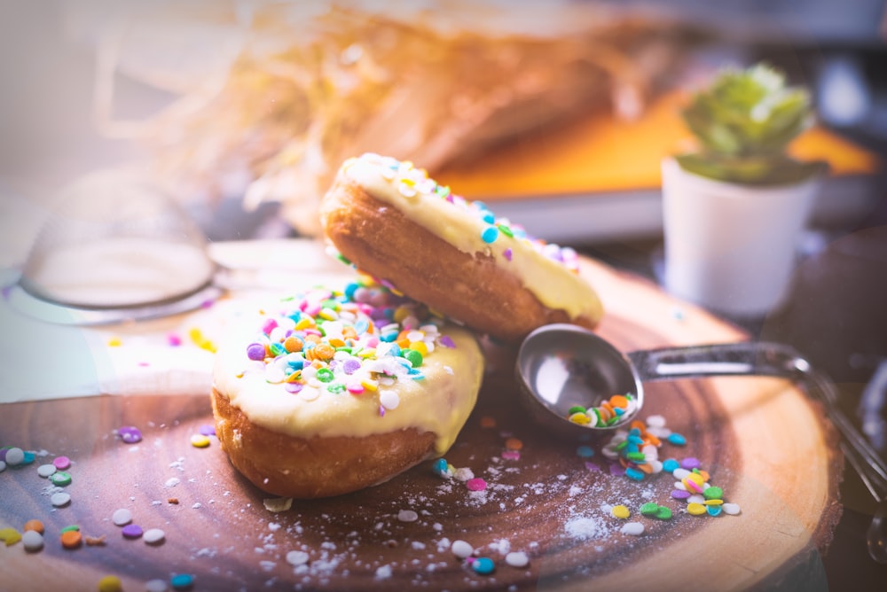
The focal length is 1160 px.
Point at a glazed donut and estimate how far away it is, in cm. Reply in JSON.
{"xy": [451, 252], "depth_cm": 34.6}
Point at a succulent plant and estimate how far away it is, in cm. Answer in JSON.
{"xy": [749, 128], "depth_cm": 45.5}
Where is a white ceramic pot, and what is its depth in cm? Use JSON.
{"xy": [731, 240], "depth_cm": 46.2}
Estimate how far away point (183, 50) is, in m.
0.464
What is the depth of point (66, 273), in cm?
40.4
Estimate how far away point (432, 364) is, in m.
0.340
